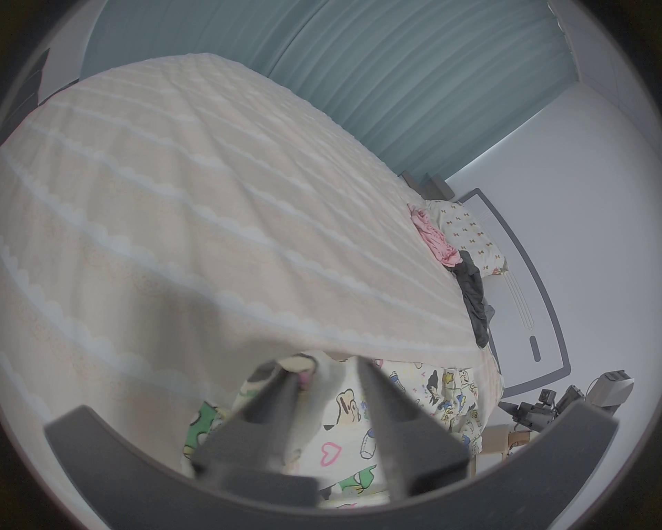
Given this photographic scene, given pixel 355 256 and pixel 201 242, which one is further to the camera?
pixel 355 256

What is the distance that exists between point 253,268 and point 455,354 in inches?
20.88

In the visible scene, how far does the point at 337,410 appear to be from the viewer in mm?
120

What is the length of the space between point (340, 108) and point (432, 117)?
0.704 meters

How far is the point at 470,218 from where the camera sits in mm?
1122

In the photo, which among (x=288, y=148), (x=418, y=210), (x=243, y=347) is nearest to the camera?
(x=243, y=347)

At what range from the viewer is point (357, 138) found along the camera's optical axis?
113.4 centimetres

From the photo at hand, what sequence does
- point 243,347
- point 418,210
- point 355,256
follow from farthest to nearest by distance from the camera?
point 418,210 > point 355,256 > point 243,347

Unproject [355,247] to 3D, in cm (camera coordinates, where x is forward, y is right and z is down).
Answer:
(30.8, 4.3, -3.1)

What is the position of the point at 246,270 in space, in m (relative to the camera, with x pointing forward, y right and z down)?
(0.165, -0.082, 0.005)

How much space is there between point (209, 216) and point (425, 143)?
1644 millimetres

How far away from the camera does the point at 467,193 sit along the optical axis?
1273 mm

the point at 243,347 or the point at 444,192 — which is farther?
the point at 444,192

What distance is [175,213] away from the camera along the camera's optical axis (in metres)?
0.137

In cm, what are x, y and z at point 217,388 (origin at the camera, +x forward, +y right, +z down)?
(10.3, -8.4, 9.2)

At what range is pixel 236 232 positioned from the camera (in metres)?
0.175

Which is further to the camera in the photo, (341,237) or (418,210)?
(418,210)

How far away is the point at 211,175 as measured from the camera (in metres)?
0.182

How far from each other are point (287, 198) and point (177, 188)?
14.8 centimetres

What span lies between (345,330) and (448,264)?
70.5cm

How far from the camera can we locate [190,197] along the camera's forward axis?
155 millimetres

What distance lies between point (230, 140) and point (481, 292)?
1072 mm

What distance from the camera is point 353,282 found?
261 millimetres
